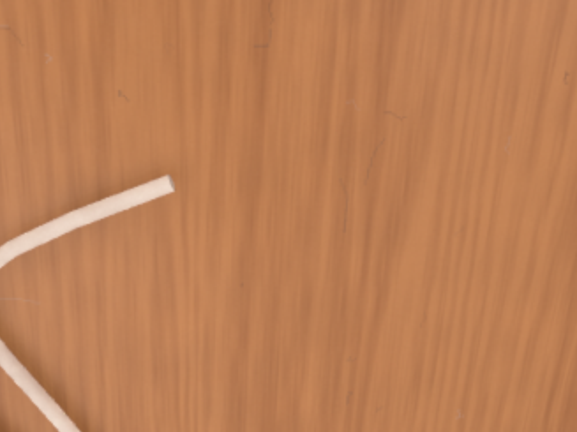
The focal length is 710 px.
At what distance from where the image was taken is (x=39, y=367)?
0.926 ft

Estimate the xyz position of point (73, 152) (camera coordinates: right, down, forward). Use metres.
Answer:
(-0.078, -0.023, 0.254)

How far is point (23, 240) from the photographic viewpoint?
25.6 centimetres

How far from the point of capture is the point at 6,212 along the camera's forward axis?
259mm

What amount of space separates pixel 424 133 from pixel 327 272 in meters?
0.064

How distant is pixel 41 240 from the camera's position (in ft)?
0.841

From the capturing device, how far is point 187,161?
25.8cm

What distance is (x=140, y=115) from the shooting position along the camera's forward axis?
0.824 feet

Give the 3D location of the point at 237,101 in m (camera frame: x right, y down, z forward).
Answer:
(-0.018, -0.040, 0.252)

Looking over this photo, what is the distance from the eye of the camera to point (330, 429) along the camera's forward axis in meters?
0.302

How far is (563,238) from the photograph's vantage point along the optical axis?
0.279 m

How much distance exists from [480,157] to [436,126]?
0.021 meters

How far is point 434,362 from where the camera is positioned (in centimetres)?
29.4

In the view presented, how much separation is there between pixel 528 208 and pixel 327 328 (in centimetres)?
9.0

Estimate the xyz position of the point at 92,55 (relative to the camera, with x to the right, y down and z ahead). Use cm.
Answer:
(-6.7, -5.5, 24.3)
